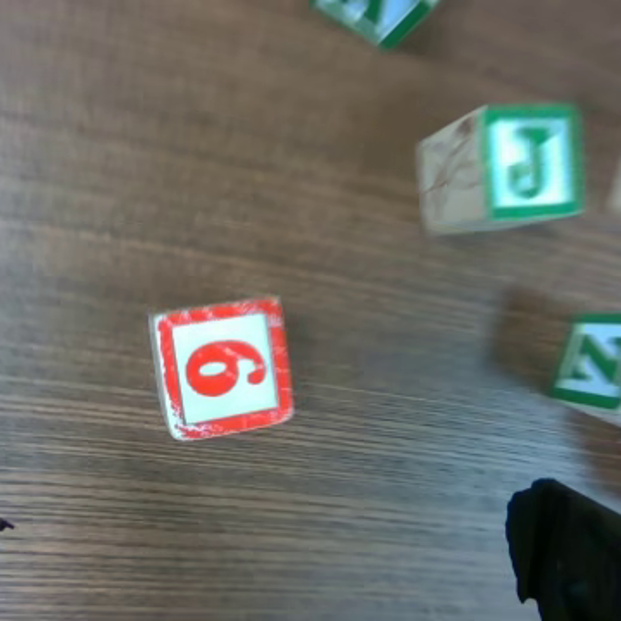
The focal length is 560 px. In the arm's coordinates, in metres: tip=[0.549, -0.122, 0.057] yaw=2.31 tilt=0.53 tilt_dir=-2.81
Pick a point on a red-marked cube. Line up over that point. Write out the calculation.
Red-marked cube: pixel (221, 345)
Spot straight below the gripper: (196, 432)
Gap right in the image ≈ 0.002 m
Gap up in the image ≈ 0.026 m
Image right, in the arm's axes = (cos(yaw), sin(yaw)) = (cos(2.31), sin(2.31)) = (-0.674, 0.739)
Image up, in the arm's axes = (-sin(yaw), cos(yaw)) = (-0.739, -0.674)
Move = gap right × image right + gap up × image up = 0.002 × (-0.674, 0.739) + 0.026 × (-0.739, -0.674) = (-0.021, -0.016) m
Target = tip + move = (0.549, -0.122) + (-0.021, -0.016) = (0.528, -0.138) m
Length of the move = √((-0.021)² + (-0.016)²) = 0.026 m
Lined up already (within 0.02 m)? 0.026 ≥ 0.02, so no
